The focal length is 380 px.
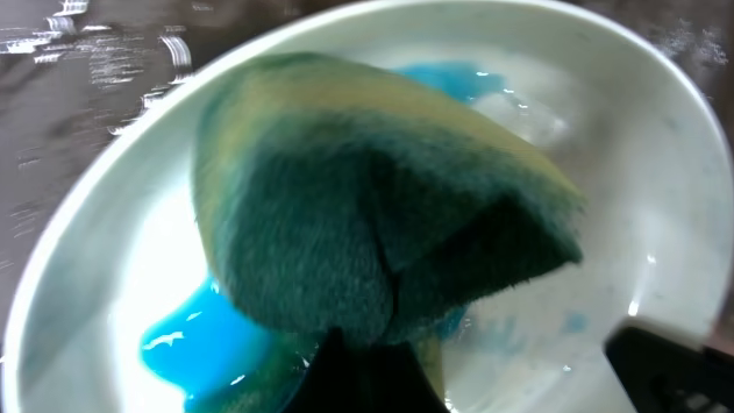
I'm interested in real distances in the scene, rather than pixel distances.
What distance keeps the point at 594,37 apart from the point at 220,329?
0.123 meters

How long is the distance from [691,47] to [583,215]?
0.175ft

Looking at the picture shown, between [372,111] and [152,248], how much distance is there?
0.062 metres

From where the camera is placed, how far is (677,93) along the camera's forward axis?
105mm

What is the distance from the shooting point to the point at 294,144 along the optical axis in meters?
0.088

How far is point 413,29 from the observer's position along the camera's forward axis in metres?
0.083

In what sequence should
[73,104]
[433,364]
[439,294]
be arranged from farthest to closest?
1. [433,364]
2. [439,294]
3. [73,104]

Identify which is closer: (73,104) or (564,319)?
(73,104)

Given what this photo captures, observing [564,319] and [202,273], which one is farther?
[564,319]

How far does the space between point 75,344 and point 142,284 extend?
2.2 centimetres

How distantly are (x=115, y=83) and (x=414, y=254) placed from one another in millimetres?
77

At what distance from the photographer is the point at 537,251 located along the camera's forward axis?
0.375 ft

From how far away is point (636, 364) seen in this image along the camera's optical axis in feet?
0.429

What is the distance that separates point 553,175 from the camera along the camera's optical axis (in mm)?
109

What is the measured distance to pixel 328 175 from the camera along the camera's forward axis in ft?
0.300

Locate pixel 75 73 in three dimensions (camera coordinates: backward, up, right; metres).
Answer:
(-0.074, 0.026, -0.058)

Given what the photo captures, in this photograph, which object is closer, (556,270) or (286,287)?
(286,287)

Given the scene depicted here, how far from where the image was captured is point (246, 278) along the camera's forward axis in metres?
0.095

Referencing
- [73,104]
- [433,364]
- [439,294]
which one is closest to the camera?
[73,104]

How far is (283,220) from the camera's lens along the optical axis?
9.3cm

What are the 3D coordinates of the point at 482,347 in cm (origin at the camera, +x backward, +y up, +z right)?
(-12.7, -4.8, 3.9)

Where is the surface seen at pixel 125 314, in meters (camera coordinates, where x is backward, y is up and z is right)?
(-0.095, -0.028, -0.062)
